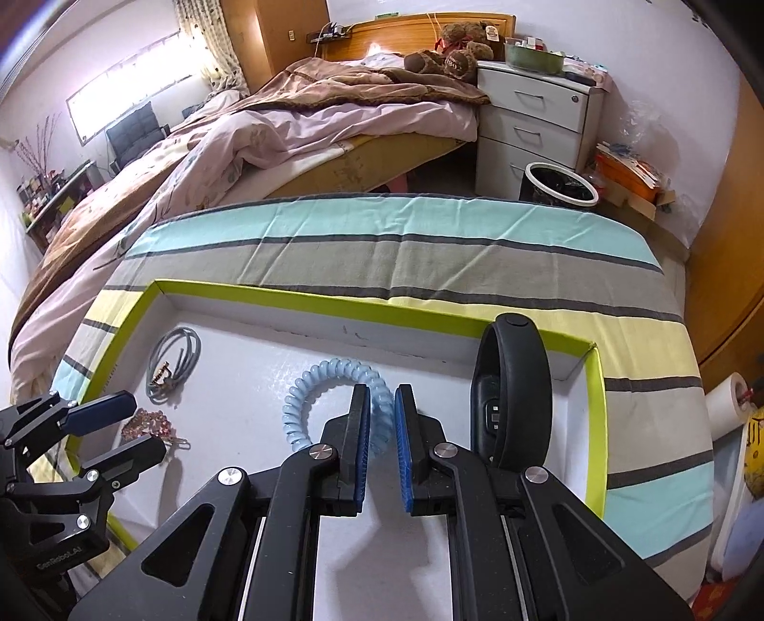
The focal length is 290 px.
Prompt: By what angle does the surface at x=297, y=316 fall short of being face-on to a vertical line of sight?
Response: 75°

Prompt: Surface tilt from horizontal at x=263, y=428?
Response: 1°

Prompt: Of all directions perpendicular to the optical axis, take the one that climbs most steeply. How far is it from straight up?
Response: 53°

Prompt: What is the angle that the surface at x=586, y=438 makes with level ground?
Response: 87°

